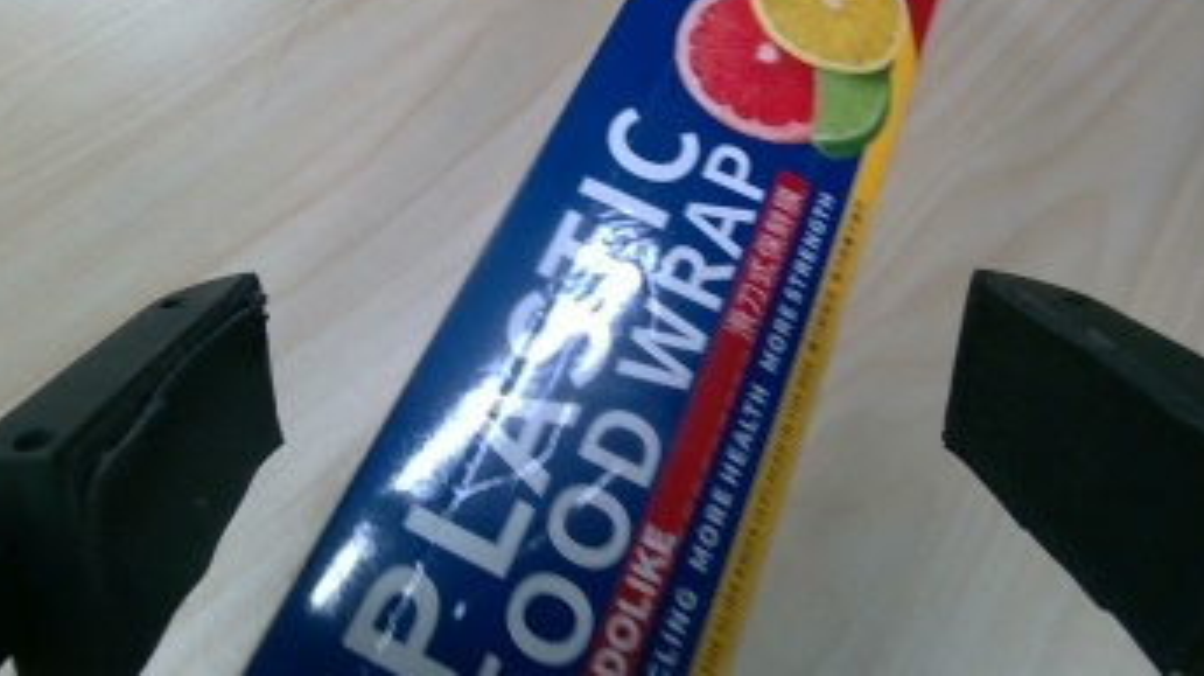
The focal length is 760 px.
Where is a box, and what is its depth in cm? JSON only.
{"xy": [544, 544], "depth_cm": 9.1}
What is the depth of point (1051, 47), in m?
0.21
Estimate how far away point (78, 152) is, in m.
0.16
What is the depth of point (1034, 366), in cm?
8.0
